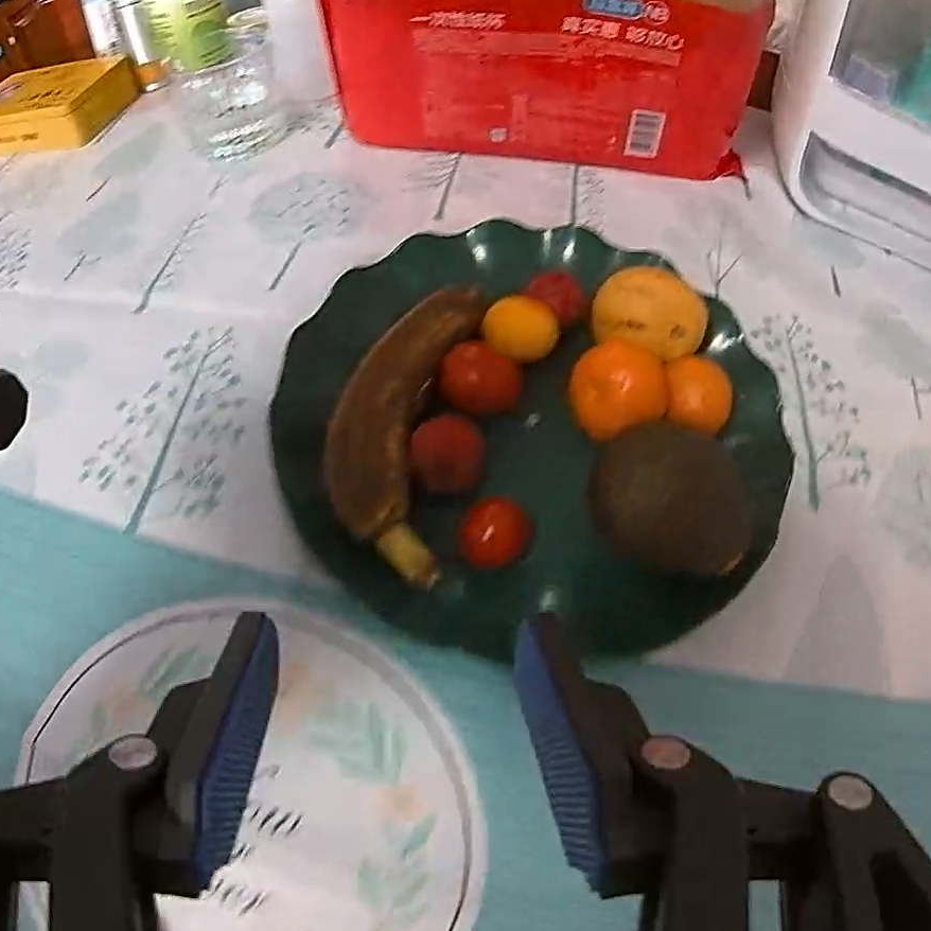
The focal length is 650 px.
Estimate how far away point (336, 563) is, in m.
0.250
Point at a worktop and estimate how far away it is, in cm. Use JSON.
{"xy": [924, 578], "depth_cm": 24.0}
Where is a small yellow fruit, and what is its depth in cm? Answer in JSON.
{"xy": [522, 328], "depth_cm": 29.2}
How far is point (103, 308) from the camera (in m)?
0.370
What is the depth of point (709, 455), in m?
0.221
